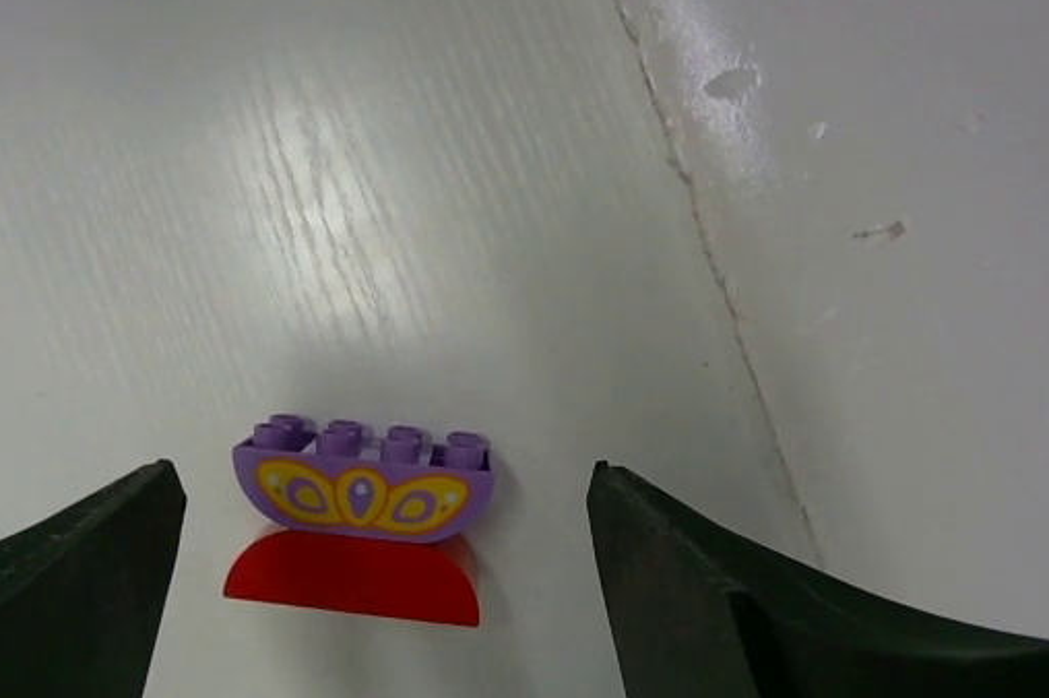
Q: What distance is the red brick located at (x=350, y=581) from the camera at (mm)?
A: around 204 millimeters
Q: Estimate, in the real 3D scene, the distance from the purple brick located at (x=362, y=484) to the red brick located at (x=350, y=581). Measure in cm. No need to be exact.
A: around 3 centimeters
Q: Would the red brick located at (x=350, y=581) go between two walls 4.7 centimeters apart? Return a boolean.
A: true
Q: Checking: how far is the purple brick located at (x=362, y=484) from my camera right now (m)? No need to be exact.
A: around 0.19 meters
